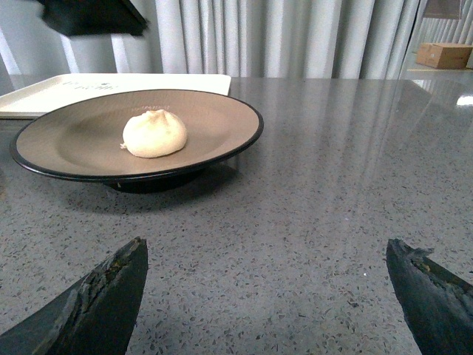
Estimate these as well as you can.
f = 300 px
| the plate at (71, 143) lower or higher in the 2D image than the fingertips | higher |
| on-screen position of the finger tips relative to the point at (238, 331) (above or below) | above |
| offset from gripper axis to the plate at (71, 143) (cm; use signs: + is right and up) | (-16.8, -4.0) |
